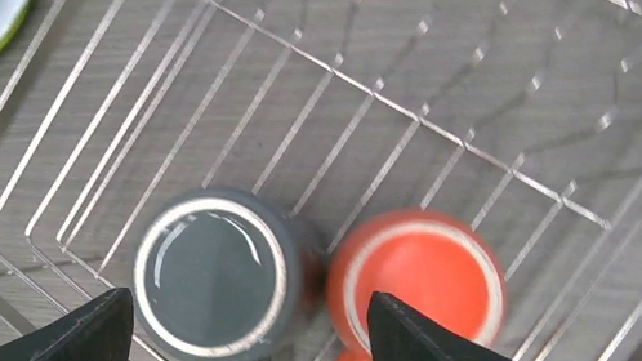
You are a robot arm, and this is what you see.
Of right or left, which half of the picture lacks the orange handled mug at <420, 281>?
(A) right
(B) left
B
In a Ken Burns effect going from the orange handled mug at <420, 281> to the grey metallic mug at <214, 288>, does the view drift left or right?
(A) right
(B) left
B
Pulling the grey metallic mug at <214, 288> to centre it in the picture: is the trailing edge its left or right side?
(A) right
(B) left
B
